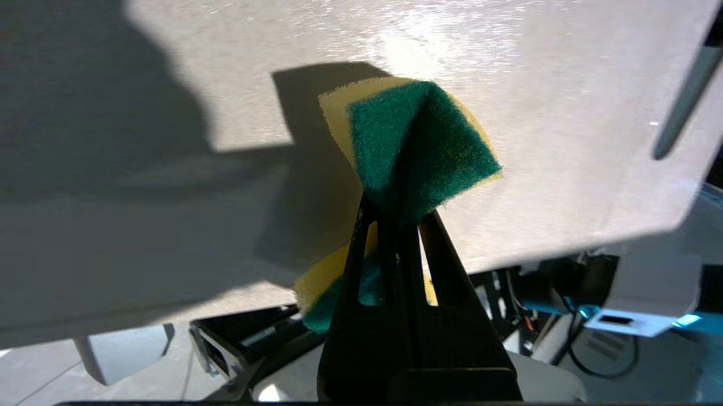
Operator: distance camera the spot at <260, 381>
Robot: About 38 cm.
